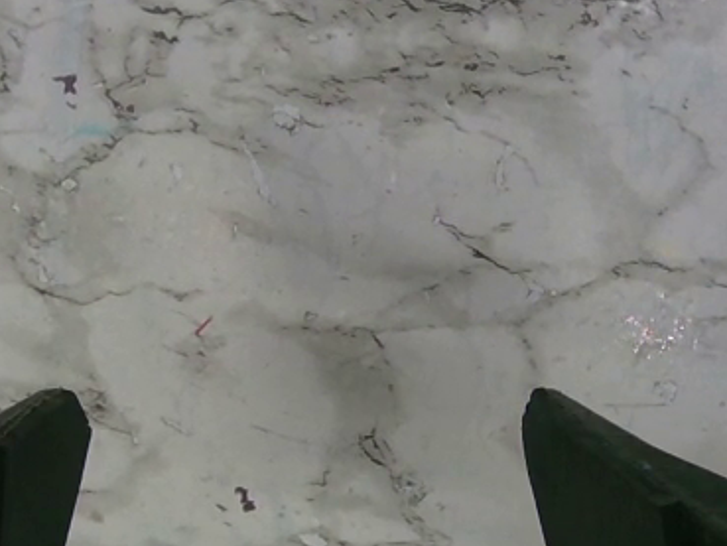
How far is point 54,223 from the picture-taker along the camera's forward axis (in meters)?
0.225

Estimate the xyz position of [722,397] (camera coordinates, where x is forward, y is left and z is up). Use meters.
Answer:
(0.220, -0.101, -0.035)

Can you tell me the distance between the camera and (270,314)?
0.227 metres

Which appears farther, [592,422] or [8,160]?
[8,160]

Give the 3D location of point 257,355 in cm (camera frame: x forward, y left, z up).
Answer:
(23.1, 3.2, -2.5)

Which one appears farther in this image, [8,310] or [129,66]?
[8,310]

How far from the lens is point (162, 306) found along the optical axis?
22.9cm

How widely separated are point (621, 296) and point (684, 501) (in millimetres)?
133

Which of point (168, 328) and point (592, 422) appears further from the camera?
point (168, 328)

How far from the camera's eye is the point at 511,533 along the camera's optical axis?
0.788ft

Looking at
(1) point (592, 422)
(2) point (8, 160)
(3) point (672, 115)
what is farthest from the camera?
(2) point (8, 160)

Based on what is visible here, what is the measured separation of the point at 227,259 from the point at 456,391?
0.077m

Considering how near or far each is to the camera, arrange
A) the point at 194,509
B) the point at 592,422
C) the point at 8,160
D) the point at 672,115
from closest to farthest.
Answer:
the point at 592,422 < the point at 672,115 < the point at 8,160 < the point at 194,509

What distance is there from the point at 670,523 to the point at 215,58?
0.543 feet

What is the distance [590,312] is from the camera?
8.54 inches

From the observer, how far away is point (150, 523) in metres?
0.253

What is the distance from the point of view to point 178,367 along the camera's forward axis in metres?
0.235

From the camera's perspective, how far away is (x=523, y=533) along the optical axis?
0.240m

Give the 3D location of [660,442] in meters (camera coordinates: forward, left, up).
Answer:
(0.226, -0.087, -0.050)

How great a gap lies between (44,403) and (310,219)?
0.102 meters

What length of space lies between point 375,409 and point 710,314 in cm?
9.8

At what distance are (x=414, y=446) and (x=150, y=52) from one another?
0.448ft

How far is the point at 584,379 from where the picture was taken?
223mm
